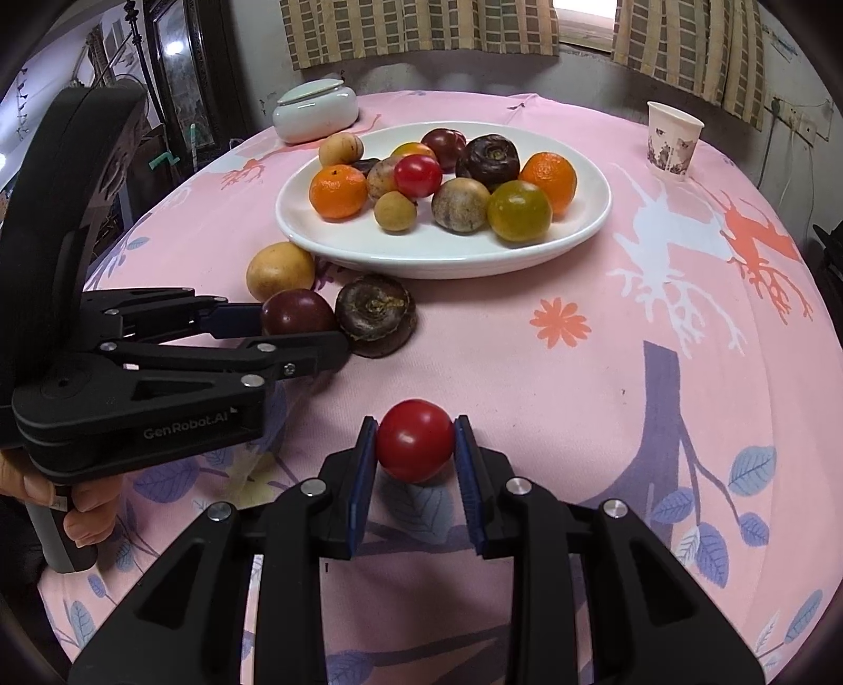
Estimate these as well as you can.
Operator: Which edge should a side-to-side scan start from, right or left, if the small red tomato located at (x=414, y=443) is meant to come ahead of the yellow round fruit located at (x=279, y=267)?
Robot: right
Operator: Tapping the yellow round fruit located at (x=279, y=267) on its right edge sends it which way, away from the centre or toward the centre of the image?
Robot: away from the centre
